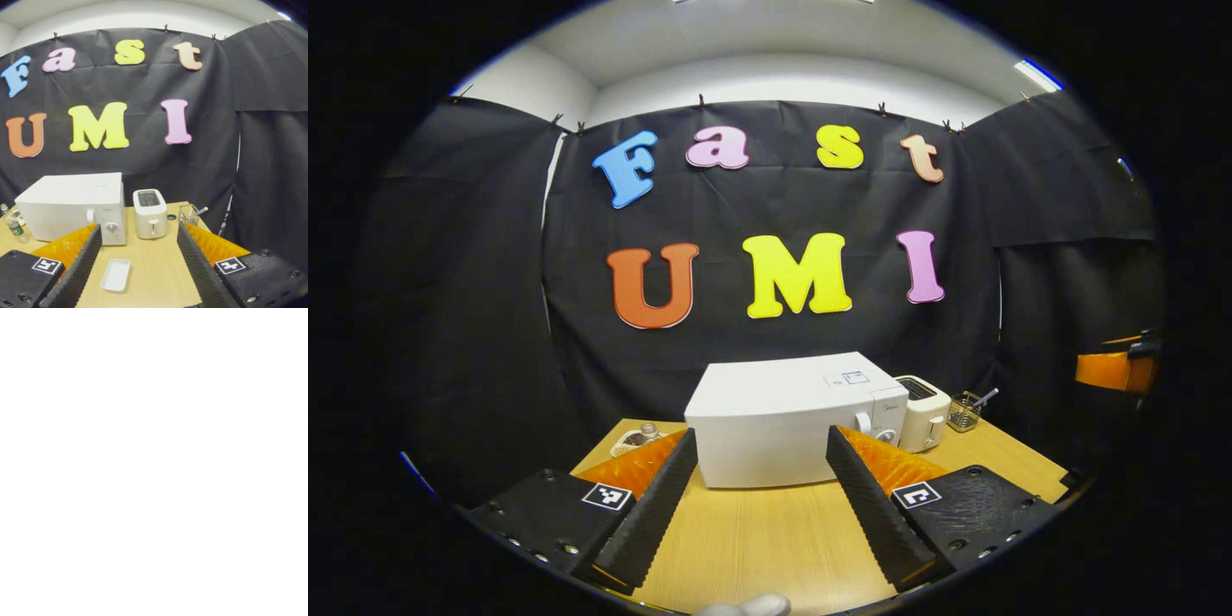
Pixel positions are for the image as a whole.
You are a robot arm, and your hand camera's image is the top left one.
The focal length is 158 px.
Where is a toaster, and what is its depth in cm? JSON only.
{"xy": [150, 213], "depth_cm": 54.1}
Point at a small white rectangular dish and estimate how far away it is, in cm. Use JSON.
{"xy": [116, 275], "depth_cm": 38.3}
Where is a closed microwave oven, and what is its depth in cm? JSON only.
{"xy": [70, 206], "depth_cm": 46.2}
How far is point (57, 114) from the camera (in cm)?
84.1
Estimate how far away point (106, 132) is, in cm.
89.8
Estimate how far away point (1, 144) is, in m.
0.729
